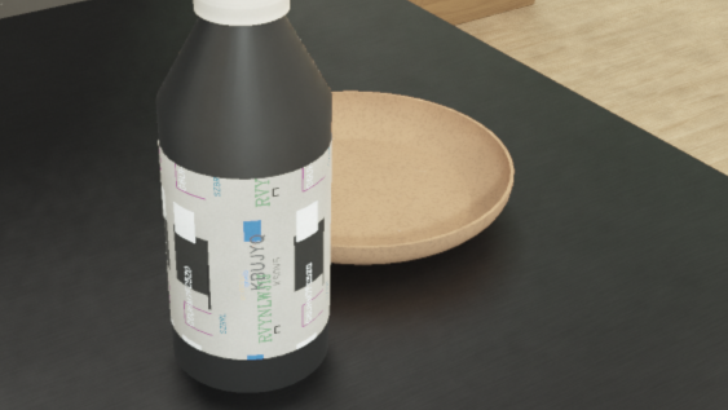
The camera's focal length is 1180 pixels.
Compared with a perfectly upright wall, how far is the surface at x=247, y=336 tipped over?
Approx. 0 deg
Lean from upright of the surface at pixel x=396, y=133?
Approx. 64 deg
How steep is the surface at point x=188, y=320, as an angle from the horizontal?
Approx. 90 deg
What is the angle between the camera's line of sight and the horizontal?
Approx. 32 deg
